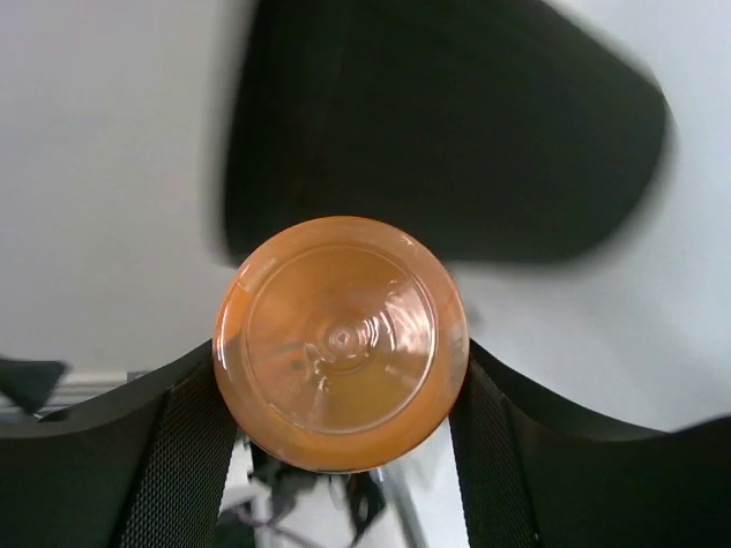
Prompt: Would the spot at pixel x=633, y=373 be more than 77 centimeters from the camera in this shot?
Response: No

Prompt: Could you estimate how far the spot at pixel x=388, y=156 is from the camera? Answer in cm. Reply in plain English.
Response: Roughly 20.4 centimeters from the viewpoint.

Prompt: Depth of the spot at pixel x=716, y=265 from the viewer? Answer in cm. Reply in plain English.
Response: About 29.4 centimeters.

Prompt: Can you tell how far the spot at pixel x=472, y=42 is from the camera? Answer in cm. Reply in plain English.
Response: I'd say 20.4 centimeters.

Prompt: Estimate the distance from the camera to the spot at pixel x=665, y=155. Answer in cm. Reply in plain English.
Response: Around 30.7 centimeters.

